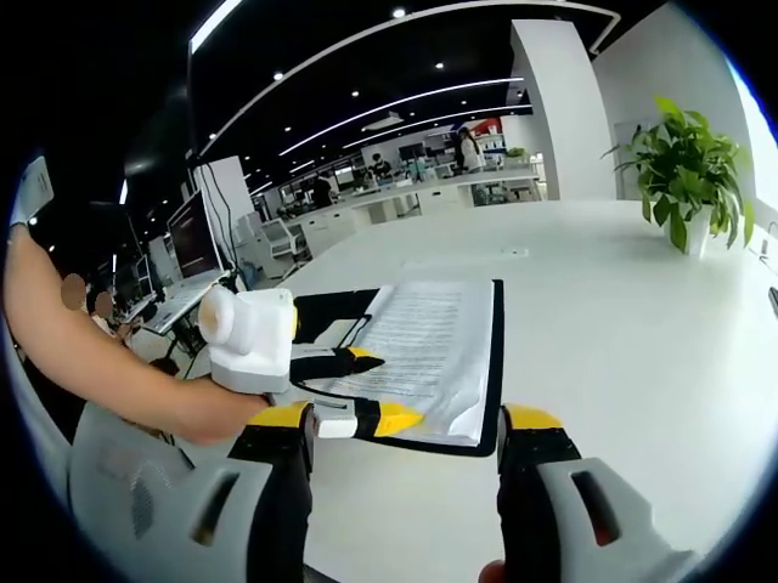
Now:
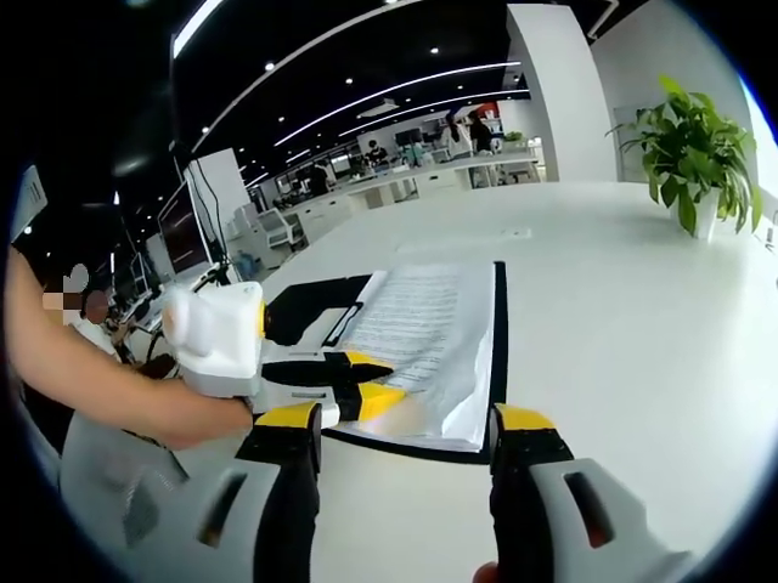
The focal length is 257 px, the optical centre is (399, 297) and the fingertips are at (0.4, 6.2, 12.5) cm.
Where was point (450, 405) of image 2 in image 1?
[455, 409]
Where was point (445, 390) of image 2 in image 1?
[450, 395]
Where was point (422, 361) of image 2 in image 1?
[427, 368]
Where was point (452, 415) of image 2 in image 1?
[457, 418]
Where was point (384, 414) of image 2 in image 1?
[396, 416]
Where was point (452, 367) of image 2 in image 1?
[456, 374]
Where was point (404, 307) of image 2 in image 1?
[409, 320]
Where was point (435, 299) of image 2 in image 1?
[439, 313]
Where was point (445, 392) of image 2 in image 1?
[450, 398]
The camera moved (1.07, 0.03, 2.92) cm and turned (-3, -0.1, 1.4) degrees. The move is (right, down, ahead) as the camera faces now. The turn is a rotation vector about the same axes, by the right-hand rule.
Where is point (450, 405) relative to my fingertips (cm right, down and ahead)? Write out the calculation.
In image 1: (455, 409)
Lens distortion: too large to triangulate
Depth by eye ≈ 19.4 cm
Right of the camera ≈ 4.2 cm
Down from the camera ≈ 8.8 cm
Offset = (right, down, depth) − fingertips = (4.2, 8.8, 19.4) − (0.4, 6.2, 12.5) = (3.8, 2.6, 6.9) cm
Would closing now pinch that exact spot? no
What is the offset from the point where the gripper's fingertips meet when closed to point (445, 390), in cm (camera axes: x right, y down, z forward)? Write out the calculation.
In image 1: (450, 395)
Lens distortion: too large to triangulate
Depth by eye ≈ 20.9 cm
Right of the camera ≈ 4.0 cm
Down from the camera ≈ 8.1 cm
Offset = (right, down, depth) − fingertips = (4.0, 8.1, 20.9) − (0.4, 6.2, 12.5) = (3.6, 1.9, 8.4) cm
Would closing now pinch that exact spot? no
